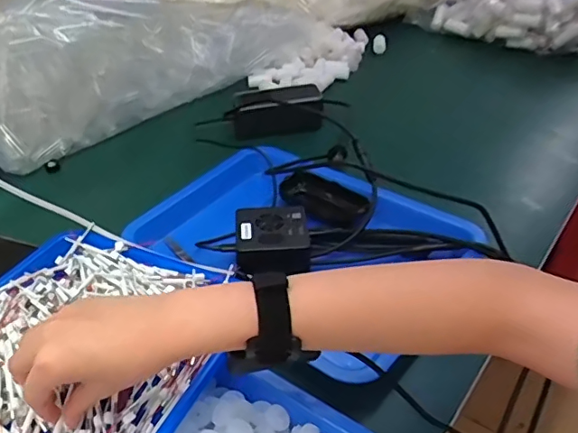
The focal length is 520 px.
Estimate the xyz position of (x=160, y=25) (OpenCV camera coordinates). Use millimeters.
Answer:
(-212, -303, 859)

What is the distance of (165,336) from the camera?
0.321 metres

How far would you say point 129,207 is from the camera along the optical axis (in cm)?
79.5

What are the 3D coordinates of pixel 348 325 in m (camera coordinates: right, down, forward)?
(0.038, 0.074, 0.349)

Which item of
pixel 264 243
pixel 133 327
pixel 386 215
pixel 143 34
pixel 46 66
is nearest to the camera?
pixel 133 327

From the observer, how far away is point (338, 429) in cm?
39.9

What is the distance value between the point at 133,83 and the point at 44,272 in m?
0.394

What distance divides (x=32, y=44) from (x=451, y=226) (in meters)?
0.622

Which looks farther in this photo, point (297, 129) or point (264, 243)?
point (297, 129)

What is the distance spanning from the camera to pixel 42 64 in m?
0.750

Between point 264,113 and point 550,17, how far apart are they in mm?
592

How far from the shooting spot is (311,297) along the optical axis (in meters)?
0.346

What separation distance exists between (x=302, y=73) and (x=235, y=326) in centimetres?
71.1

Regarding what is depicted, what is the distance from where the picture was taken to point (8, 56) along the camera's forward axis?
73.7 cm

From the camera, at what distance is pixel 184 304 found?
0.332 meters

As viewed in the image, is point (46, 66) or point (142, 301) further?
point (46, 66)

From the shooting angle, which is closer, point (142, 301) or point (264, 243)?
point (142, 301)

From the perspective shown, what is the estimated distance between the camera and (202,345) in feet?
1.066

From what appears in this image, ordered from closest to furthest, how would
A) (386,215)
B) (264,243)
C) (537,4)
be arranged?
(264,243)
(386,215)
(537,4)

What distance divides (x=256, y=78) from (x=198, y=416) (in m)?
0.682

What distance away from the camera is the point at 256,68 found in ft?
3.123

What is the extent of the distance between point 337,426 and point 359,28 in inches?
34.39

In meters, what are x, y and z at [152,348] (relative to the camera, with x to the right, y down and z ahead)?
(-0.089, 0.085, 0.318)
